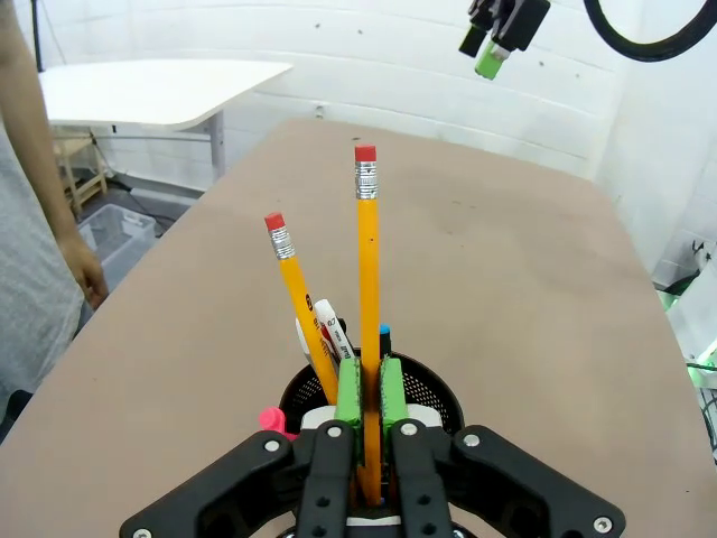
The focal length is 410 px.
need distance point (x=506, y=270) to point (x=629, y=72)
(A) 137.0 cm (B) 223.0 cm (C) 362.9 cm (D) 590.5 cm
(A) 137.0 cm
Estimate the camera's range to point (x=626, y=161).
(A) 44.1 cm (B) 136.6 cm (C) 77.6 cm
(B) 136.6 cm
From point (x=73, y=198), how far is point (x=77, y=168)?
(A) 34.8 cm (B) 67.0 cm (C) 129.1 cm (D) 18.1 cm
(A) 34.8 cm
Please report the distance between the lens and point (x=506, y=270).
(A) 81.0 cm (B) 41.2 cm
(B) 41.2 cm
